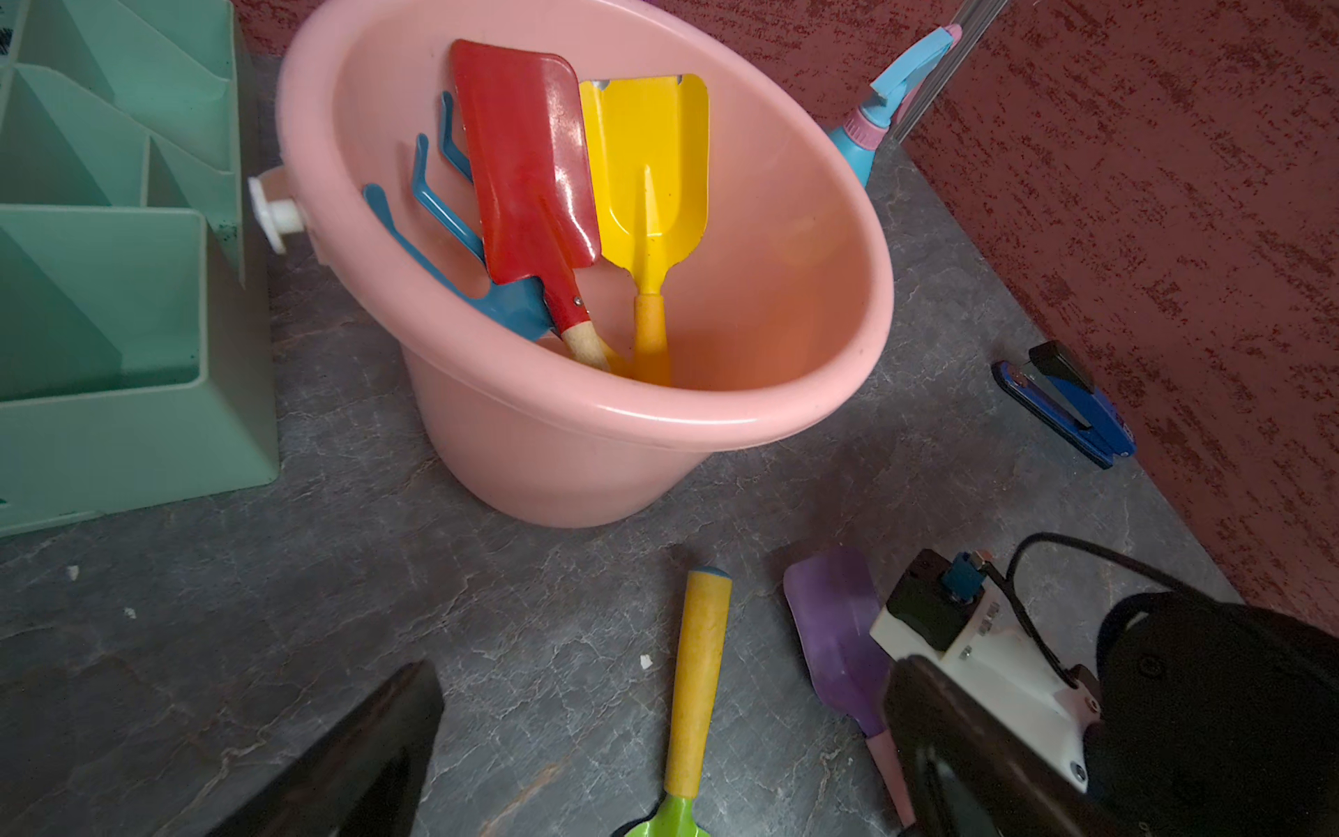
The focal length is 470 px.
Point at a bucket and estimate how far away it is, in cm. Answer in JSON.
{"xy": [788, 294], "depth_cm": 22.6}
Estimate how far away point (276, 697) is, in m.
0.206
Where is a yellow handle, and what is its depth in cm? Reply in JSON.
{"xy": [708, 582], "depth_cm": 25.9}
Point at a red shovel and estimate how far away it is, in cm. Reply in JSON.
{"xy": [518, 91], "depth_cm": 21.0}
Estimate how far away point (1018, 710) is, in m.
0.203
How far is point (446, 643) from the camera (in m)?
0.236
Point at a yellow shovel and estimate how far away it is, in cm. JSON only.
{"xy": [648, 137], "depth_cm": 24.6}
